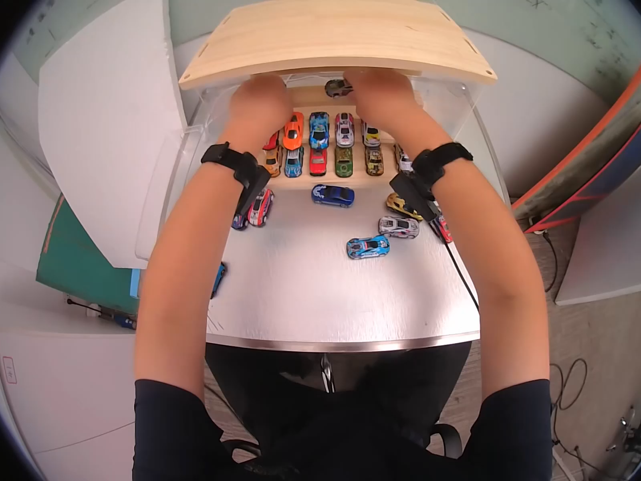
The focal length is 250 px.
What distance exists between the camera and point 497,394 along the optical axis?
0.146 meters

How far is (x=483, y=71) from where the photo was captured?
0.532ft

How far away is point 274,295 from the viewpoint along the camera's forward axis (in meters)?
0.406

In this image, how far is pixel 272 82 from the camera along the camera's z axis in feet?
0.925

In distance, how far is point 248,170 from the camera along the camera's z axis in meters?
0.265

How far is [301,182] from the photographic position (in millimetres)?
406

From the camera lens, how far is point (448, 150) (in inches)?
8.41

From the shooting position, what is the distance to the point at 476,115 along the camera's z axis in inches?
17.37

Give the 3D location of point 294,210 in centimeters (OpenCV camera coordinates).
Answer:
(-4.2, -4.9, 40.3)

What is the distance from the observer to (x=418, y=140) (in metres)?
0.231
